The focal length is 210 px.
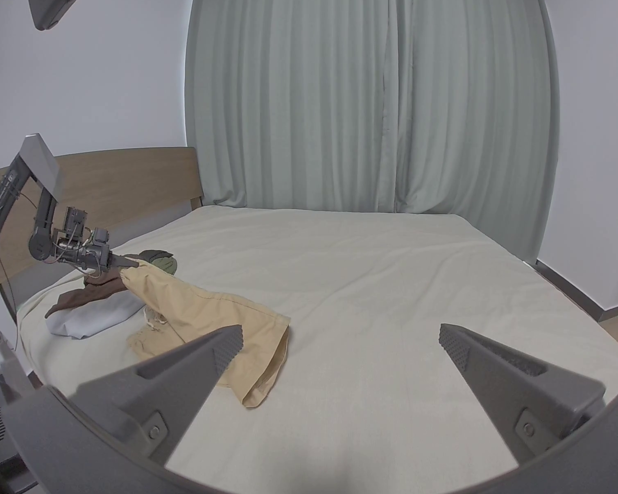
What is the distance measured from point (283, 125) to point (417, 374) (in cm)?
148.4

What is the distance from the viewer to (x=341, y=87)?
44.00 inches

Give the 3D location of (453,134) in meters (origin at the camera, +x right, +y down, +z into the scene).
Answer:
(0.895, -0.694, 1.028)

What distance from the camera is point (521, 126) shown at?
839 mm

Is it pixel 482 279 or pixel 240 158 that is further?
pixel 240 158

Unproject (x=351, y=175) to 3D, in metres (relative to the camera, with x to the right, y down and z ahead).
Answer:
(0.285, -0.486, 1.375)

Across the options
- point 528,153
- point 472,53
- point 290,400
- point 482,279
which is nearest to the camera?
point 290,400

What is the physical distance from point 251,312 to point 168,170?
1358 millimetres

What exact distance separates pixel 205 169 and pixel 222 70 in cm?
74.2

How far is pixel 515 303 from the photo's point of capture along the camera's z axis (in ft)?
1.44

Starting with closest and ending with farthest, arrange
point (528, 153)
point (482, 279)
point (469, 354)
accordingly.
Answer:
point (469, 354), point (482, 279), point (528, 153)

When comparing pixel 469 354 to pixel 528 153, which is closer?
pixel 469 354

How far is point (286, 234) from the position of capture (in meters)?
1.06

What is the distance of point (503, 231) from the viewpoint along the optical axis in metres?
1.16

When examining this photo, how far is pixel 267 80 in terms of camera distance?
1.18 metres

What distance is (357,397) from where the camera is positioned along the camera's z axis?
32.1 cm

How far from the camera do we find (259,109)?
1.31 meters

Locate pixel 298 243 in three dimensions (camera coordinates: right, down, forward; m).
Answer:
(-0.048, -0.016, 0.948)

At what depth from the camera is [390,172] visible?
1.25 metres

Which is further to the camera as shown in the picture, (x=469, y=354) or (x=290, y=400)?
(x=290, y=400)

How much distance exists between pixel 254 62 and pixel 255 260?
4.464ft

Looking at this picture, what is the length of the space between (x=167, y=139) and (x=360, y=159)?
4.569 feet

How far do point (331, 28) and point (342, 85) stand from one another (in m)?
0.41
